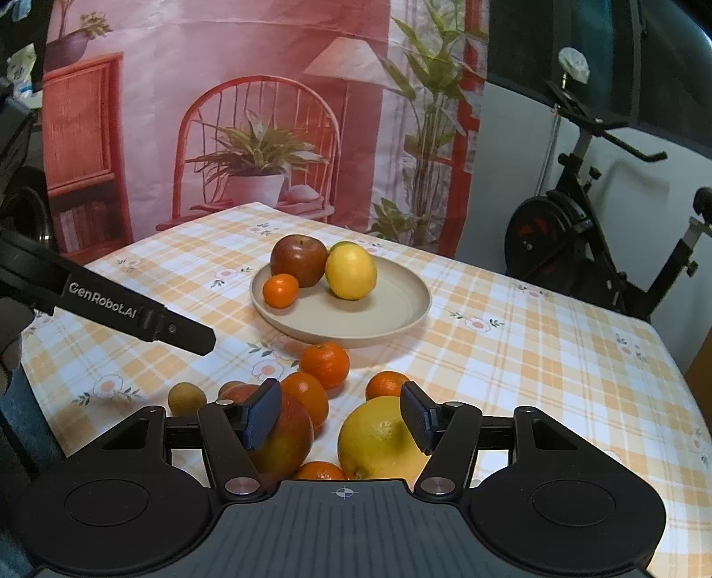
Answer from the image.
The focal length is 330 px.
The depth of the spot at pixel 219,157 is 67.5 cm.
The spot at pixel 599,373 sits 28.9 cm from the camera.
Out of the spot at pixel 495,78 and the spot at pixel 232,367, the one further from the camera is the spot at pixel 495,78.
